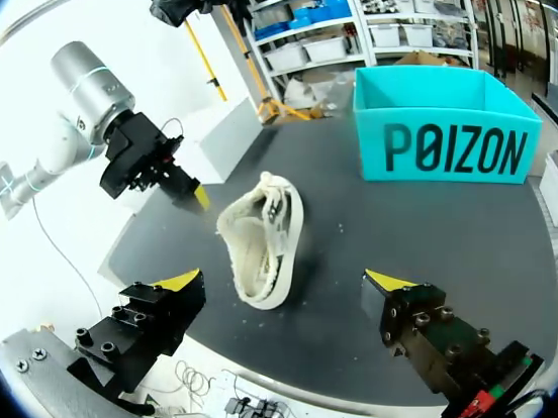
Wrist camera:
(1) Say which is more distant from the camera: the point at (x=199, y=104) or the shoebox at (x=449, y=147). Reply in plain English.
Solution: Given the point at (x=199, y=104) and the shoebox at (x=449, y=147), the farther one from the lens is the point at (x=199, y=104).
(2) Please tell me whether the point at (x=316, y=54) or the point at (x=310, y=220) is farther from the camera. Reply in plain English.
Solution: Looking at the point at (x=316, y=54) and the point at (x=310, y=220), the one further back is the point at (x=316, y=54).
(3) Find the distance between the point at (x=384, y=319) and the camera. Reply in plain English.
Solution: Looking through the camera, the point at (x=384, y=319) is about 0.08 m away.
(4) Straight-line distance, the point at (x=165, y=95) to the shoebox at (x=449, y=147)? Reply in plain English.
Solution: In the real scene, the point at (x=165, y=95) and the shoebox at (x=449, y=147) are separated by 1.92 m, point to point.
